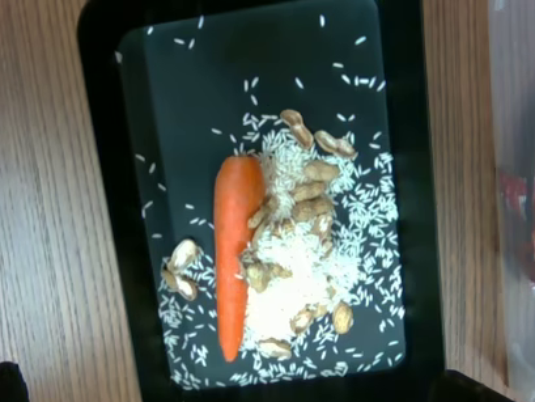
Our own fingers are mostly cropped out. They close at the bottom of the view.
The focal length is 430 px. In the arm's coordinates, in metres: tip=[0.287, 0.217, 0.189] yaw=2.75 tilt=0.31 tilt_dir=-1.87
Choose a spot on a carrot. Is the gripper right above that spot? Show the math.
Carrot: pixel (241, 183)
Where the gripper would land: (235, 252)
Error right in the image ≈ 0.003 m
Error up in the image ≈ 0.042 m
Image right, in the arm's axes = (cos(yaw), sin(yaw)) = (cos(2.75), sin(2.75)) = (-0.924, 0.382)
Image up, in the arm's axes = (-sin(yaw), cos(yaw)) = (-0.382, -0.924)
Move = error right × image right + error up × image up = 0.003 × (-0.924, 0.382) + 0.042 × (-0.382, -0.924) = (-0.019, -0.038) m
New position = tip + move = (0.287, 0.217) + (-0.019, -0.038) = (0.268, 0.179) m
Length of the move = √((-0.019)² + (-0.038)²) = 0.042 m
Lined up (within 0.02 m)? 0.042 ≥ 0.02, so no
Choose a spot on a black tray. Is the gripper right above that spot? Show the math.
Black tray: pixel (386, 393)
Where the gripper would land: (235, 252)
Error right in the image ≈ 0.104 m
Error up in the image ≈ -0.099 m
Image right, in the arm's axes = (cos(yaw), sin(yaw)) = (cos(2.75), sin(2.75)) = (-0.924, 0.382)
Image up, in the arm's axes = (-sin(yaw), cos(yaw)) = (-0.382, -0.924)
Move = error right × image right + error up × image up = 0.104 × (-0.924, 0.382) + (-0.099) × (-0.382, -0.924) = (-0.058, 0.131) m
New position = tip + move = (0.287, 0.217) + (-0.058, 0.131) = (0.229, 0.348) m
Length of the move = √((-0.058)² + 0.131²) = 0.143 m
Lined up (within 0.02 m)? 0.143 ≥ 0.02, so no
